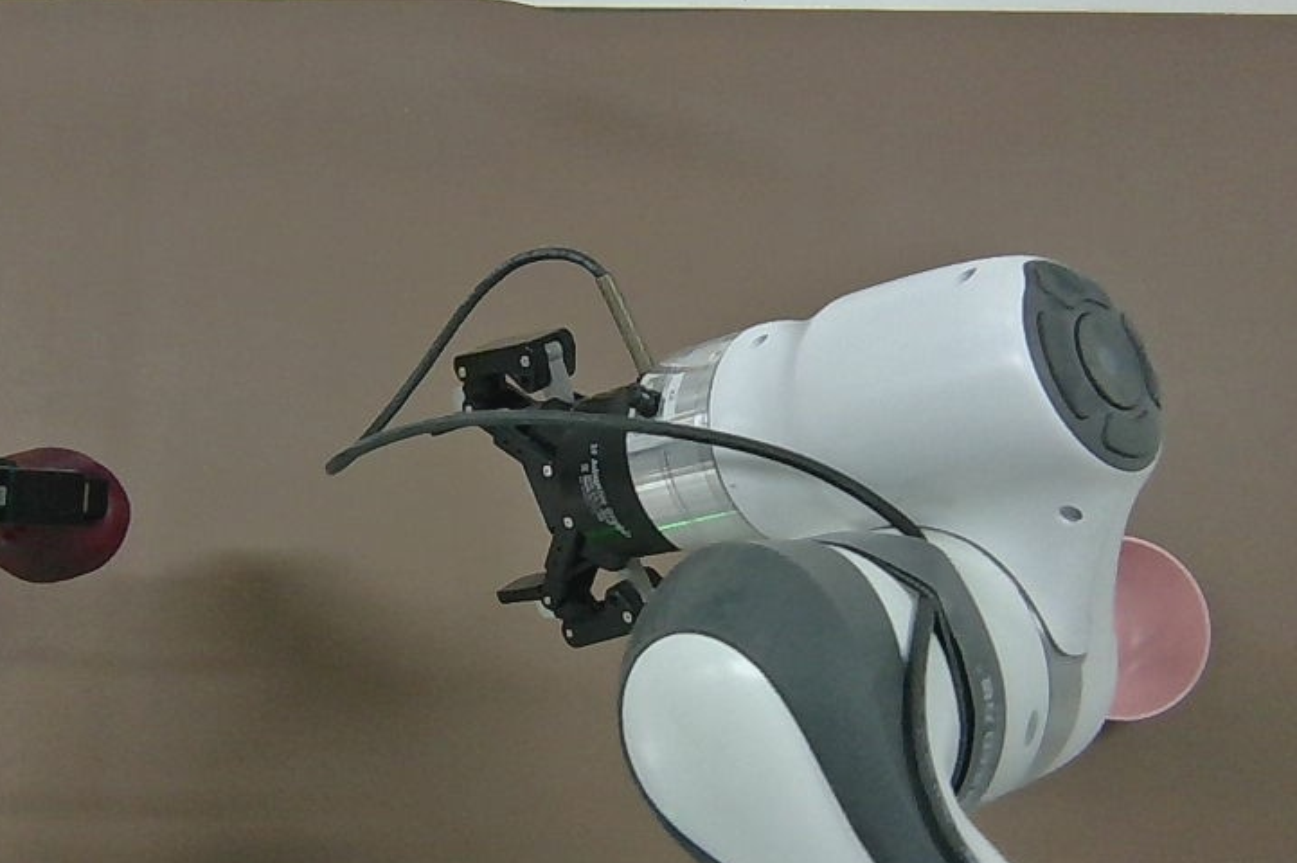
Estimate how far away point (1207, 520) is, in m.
0.884
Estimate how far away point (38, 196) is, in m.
0.898
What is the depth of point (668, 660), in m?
0.353
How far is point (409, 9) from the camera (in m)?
0.925
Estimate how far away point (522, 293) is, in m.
0.898
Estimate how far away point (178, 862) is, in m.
0.845
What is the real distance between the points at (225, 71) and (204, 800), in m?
0.534
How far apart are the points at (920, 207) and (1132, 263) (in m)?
0.158
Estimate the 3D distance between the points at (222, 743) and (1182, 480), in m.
0.705
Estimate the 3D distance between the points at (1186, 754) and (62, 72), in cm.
95.3
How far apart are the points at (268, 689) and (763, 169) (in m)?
0.520
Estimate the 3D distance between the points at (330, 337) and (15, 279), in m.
0.231
